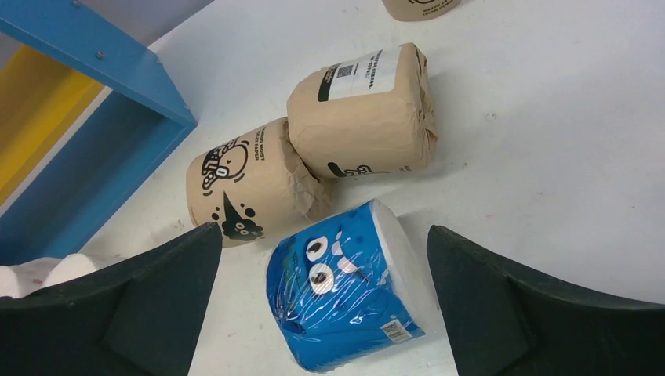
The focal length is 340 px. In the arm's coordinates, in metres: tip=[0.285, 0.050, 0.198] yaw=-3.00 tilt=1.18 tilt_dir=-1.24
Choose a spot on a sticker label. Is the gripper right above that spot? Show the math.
Sticker label: pixel (356, 77)
Where the gripper would land: (382, 247)
Error right in the image ≈ -0.019 m
Error up in the image ≈ 0.141 m
Image right, in the arm's axes = (cos(yaw), sin(yaw)) = (cos(-3.00), sin(-3.00)) = (-0.990, -0.141)
Image up, in the arm's axes = (-sin(yaw), cos(yaw)) = (0.141, -0.990)
Move = error right × image right + error up × image up = -0.019 × (-0.990, -0.141) + 0.141 × (0.141, -0.990) = (0.039, -0.137) m
New position = tip + move = (0.285, 0.050) + (0.039, -0.137) = (0.324, -0.087) m
Length of the move = √(0.039² + (-0.137)²) = 0.142 m
Lined up (within 0.02 m)? 0.142 ≥ 0.02, so no
